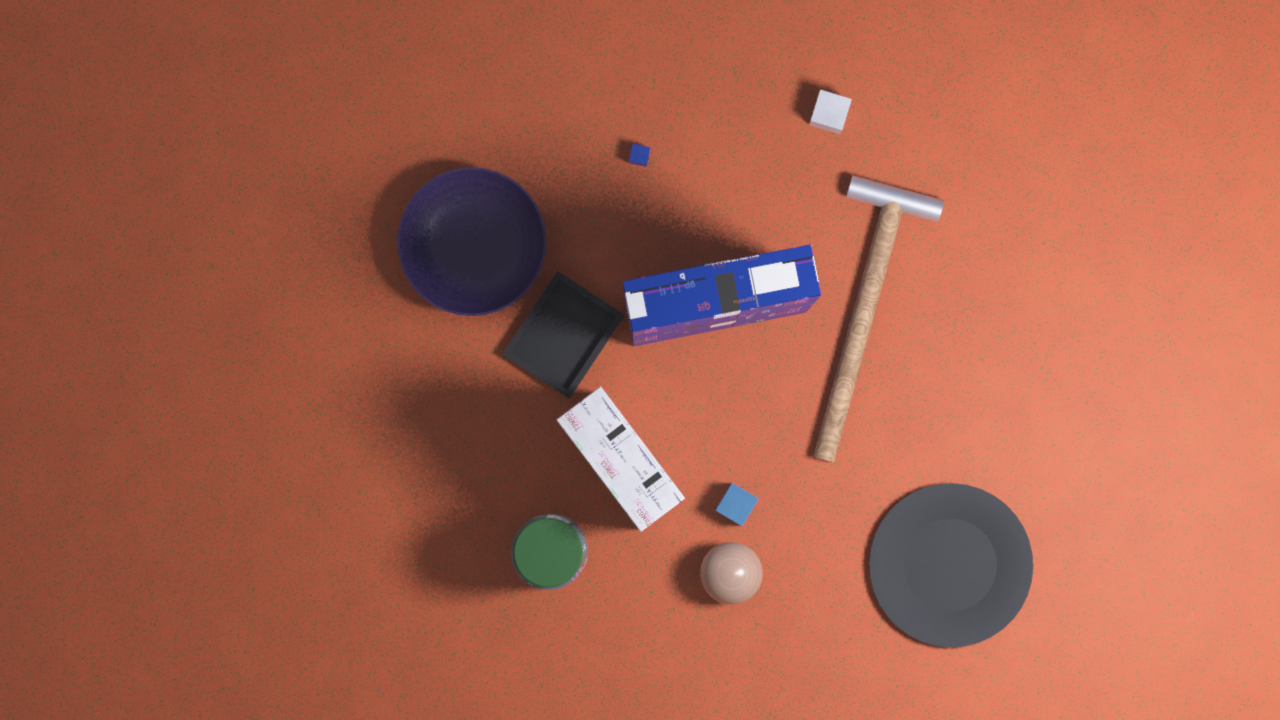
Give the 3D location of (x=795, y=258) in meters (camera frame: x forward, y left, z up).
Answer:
(3.091, -0.165, 0.108)

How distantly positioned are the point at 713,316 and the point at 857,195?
0.36 metres

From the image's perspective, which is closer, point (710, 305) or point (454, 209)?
point (710, 305)

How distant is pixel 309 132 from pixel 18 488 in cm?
53.5

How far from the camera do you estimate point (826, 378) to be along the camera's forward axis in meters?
3.38

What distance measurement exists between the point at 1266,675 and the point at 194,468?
1267 mm

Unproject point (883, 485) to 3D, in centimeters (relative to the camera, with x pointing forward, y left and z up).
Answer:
(337.8, -28.3, -14.6)

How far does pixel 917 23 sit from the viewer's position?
133.96 inches

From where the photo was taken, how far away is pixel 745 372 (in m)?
3.38

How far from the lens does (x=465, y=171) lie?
3.36m

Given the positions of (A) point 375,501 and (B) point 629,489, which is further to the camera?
(A) point 375,501

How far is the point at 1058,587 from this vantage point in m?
3.37

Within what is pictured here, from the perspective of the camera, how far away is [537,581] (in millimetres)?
3242

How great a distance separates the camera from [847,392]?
3.36m

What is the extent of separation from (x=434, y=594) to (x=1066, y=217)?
2.812 ft

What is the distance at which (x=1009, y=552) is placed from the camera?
11.035 ft
